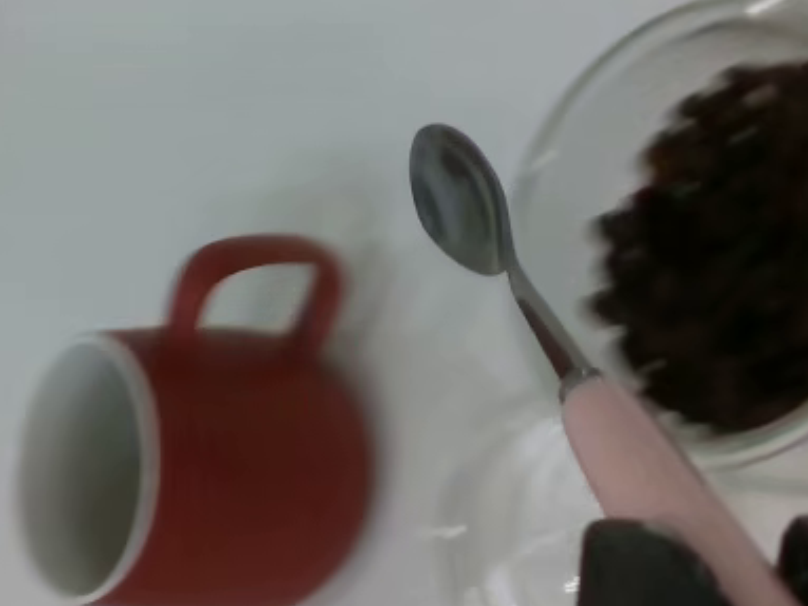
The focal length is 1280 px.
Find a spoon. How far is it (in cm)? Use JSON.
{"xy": [642, 480], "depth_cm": 12.9}
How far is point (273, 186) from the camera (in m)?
0.46
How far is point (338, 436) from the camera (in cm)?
39.0
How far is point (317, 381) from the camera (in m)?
0.40
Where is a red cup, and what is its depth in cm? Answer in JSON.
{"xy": [197, 480], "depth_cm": 35.3}
